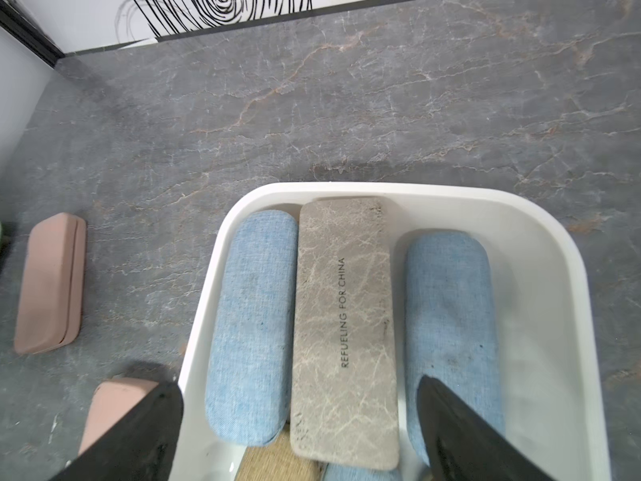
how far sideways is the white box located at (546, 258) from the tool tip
15.0 cm right

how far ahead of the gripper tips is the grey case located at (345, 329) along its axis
7.3 cm

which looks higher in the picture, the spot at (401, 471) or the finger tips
the finger tips

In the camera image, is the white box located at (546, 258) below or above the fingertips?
above

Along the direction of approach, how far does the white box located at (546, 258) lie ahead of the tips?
8.1 cm

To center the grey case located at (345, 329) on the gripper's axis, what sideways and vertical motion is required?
2.9 cm right, then 4.1 cm down

